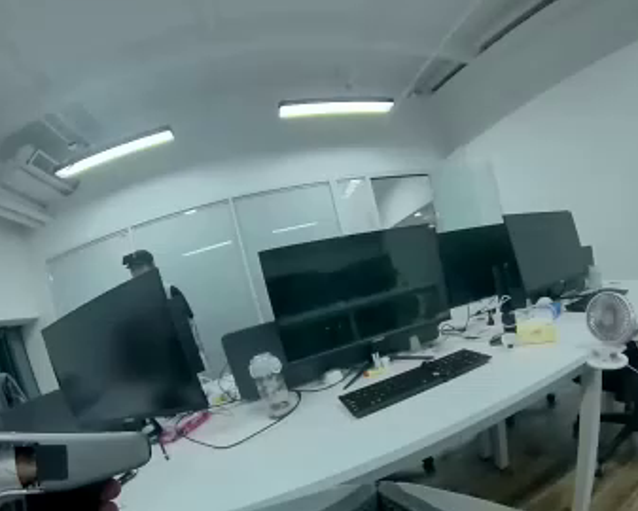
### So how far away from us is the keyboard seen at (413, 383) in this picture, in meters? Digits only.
0.65

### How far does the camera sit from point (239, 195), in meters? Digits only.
3.46

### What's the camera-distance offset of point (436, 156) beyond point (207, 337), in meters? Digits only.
0.81

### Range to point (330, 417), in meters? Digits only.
0.63

